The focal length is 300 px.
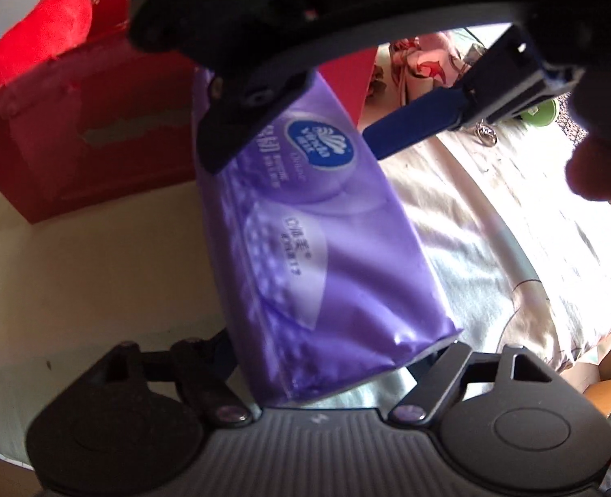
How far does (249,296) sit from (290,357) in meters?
0.018

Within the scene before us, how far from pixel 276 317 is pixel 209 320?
0.299 ft

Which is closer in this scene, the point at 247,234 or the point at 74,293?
the point at 247,234

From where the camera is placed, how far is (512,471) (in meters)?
0.034

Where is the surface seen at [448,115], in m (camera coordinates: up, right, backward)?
(0.051, 0.053, -0.097)

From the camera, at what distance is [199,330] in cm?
14.7

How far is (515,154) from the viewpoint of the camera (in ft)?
0.766

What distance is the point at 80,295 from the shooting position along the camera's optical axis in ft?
0.488

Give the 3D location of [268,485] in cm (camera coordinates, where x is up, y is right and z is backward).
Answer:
(-4.0, -0.7, -4.0)

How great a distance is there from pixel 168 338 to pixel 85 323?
60mm

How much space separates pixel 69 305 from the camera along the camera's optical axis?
145mm

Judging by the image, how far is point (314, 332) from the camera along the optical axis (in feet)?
0.233

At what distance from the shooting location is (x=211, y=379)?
74mm

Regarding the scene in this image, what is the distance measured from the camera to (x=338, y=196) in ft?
0.300

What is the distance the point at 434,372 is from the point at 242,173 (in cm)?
8.3

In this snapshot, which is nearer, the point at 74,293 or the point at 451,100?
the point at 451,100

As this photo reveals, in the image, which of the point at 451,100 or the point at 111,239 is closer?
the point at 451,100

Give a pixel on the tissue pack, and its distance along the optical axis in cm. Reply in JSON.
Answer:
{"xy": [313, 234], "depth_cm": 8.0}
